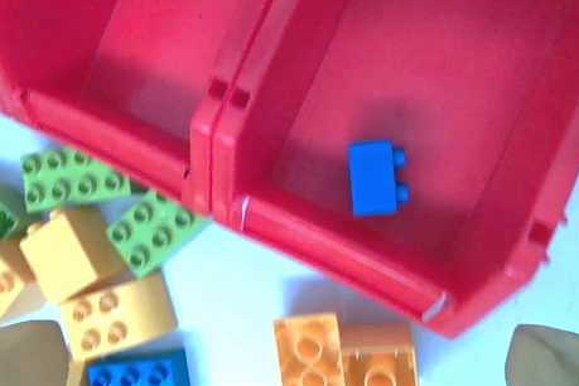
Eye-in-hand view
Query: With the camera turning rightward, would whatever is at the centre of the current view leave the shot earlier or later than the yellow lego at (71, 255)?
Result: later
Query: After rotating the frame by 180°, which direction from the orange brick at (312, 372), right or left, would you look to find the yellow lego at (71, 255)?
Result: right
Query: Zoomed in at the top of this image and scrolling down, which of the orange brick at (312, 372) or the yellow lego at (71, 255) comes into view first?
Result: the yellow lego
